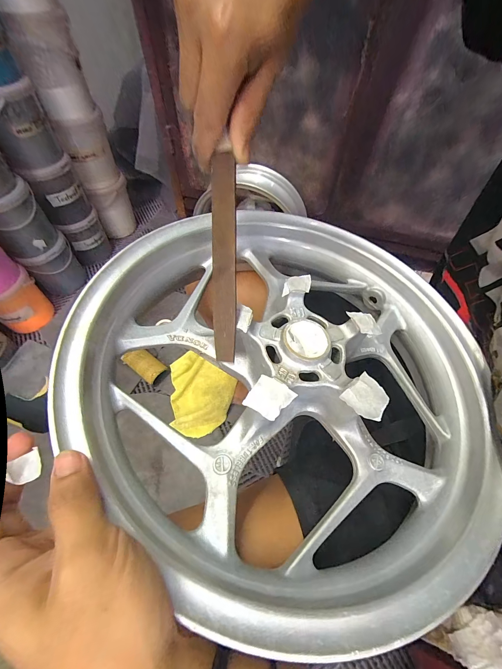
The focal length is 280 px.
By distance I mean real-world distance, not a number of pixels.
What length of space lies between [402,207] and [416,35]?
38.8cm

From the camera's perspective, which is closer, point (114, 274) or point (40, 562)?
point (40, 562)

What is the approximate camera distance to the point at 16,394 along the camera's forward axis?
31.60 inches

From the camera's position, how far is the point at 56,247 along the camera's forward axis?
92.2cm

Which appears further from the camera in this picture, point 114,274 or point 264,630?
point 114,274

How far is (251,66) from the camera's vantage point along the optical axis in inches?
7.11

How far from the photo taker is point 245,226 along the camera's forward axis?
1.107 feet

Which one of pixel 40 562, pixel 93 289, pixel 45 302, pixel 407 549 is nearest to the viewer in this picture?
pixel 40 562

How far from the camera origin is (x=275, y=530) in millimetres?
232

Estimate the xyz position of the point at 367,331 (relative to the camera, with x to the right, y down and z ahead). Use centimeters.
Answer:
(10.8, -0.2, 25.0)

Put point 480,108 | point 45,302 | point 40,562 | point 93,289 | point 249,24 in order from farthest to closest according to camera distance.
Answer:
1. point 45,302
2. point 480,108
3. point 93,289
4. point 249,24
5. point 40,562

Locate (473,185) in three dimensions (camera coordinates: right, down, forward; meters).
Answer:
(0.637, -0.423, 0.789)

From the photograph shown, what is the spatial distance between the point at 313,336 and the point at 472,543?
0.181 meters

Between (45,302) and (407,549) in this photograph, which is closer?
(407,549)

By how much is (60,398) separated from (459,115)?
1.002 meters

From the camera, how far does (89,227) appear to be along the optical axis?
102.5 cm

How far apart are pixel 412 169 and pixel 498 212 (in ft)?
2.366

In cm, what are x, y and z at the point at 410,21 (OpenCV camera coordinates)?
(33.3, -64.9, 59.1)

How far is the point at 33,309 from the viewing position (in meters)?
0.904

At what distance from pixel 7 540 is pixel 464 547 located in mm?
271

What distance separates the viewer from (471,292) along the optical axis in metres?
0.272

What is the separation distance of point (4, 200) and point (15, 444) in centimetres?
91.0

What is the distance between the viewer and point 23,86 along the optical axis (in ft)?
2.458
